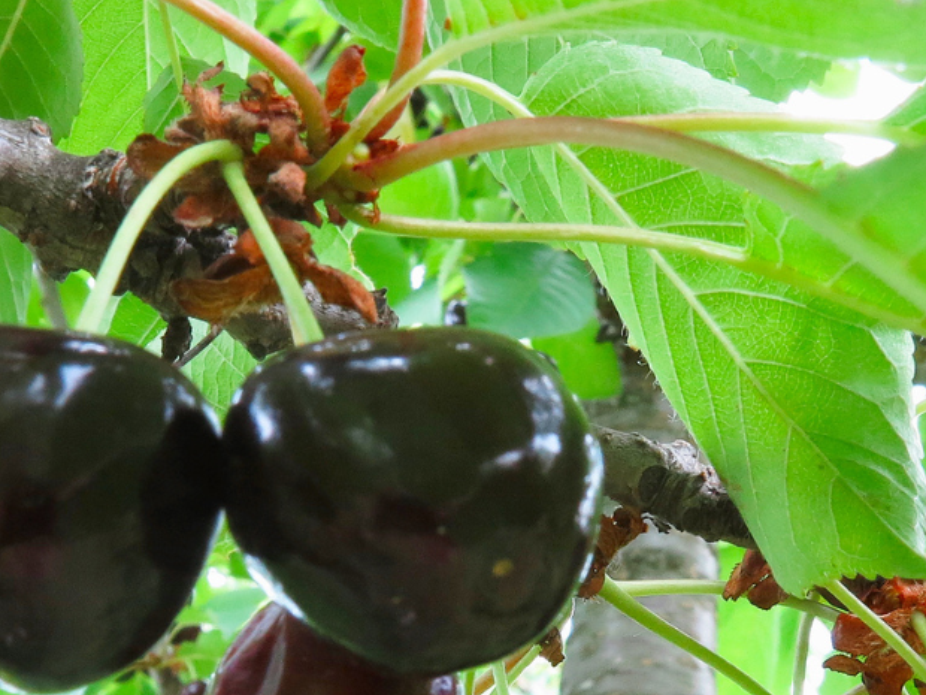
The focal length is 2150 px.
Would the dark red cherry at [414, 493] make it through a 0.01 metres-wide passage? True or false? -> false
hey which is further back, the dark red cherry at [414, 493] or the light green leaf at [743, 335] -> the light green leaf
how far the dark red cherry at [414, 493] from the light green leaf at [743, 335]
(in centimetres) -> 5.9 centimetres
